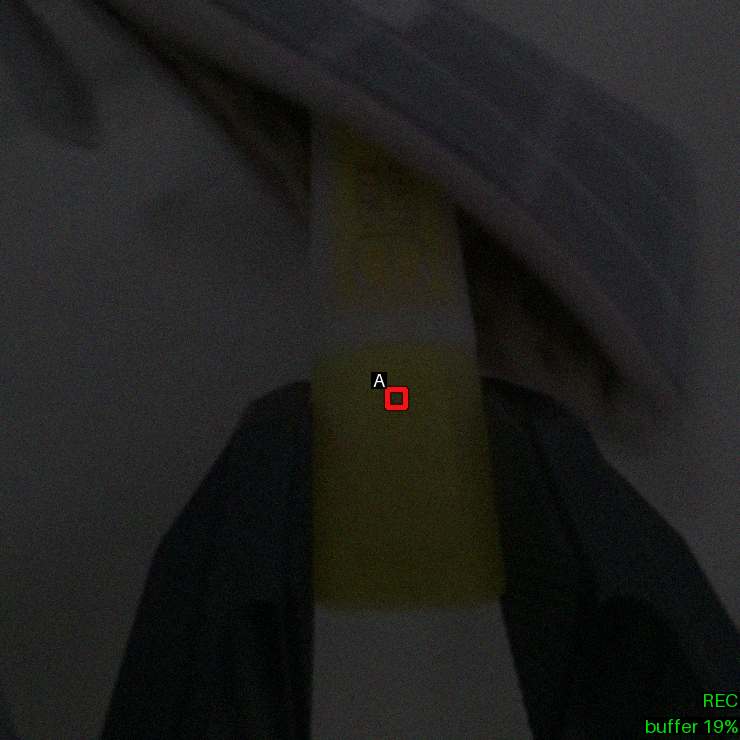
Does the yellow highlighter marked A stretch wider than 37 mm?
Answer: No.
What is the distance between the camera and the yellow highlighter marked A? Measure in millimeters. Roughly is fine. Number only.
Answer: 87
